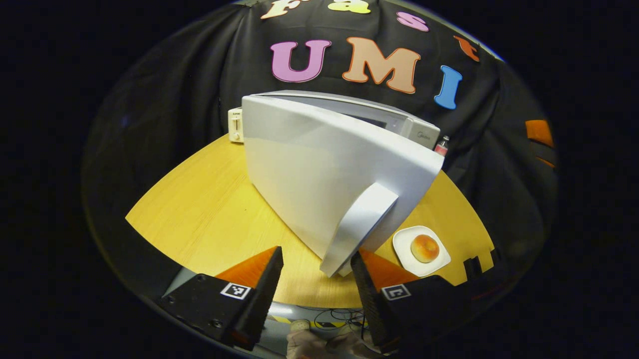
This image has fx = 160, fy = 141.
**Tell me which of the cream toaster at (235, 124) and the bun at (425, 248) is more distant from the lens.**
The cream toaster

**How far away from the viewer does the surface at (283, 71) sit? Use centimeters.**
59 cm

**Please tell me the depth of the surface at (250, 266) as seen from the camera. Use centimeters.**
10 cm

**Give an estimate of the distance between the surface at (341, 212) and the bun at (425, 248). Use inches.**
10 in

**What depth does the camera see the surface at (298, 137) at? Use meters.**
0.16 m

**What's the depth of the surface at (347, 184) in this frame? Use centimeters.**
13 cm

